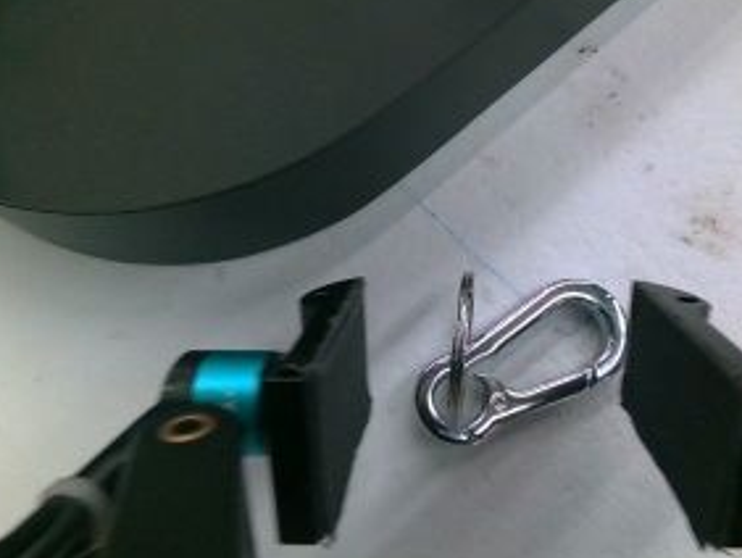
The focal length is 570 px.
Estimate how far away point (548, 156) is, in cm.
14.0
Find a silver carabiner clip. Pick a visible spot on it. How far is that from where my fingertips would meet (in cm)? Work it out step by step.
Where the fingertips would meet: pixel (490, 334), depth ≈ 11.4 cm
Silver carabiner clip: pixel (509, 404), depth ≈ 12.0 cm
Ahead = object depth - fingertip depth = 12.0 - 11.4 = 0.6 cm
Right of the fingertips ≈ 0.4 cm
Down from the fingertips ≈ 1.5 cm
Straight-line distance = √(ahead² + right² + down²) = √(0.6² + 0.4² + 1.5²) = 1.7 cm
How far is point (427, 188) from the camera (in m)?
0.138
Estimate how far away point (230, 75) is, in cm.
14.5
